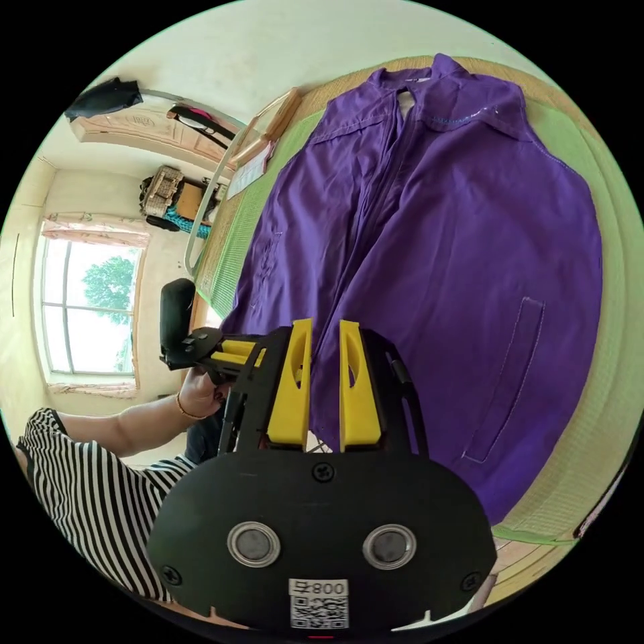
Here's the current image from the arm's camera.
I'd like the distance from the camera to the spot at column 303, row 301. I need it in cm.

It's about 30 cm away.

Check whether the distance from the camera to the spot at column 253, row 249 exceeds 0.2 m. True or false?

true

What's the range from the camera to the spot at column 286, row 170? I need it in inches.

Estimated at 15 in.

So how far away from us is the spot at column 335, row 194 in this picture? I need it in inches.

Its depth is about 11 in.

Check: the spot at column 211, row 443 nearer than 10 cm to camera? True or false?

false

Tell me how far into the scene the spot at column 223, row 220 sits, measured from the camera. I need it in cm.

67 cm from the camera.

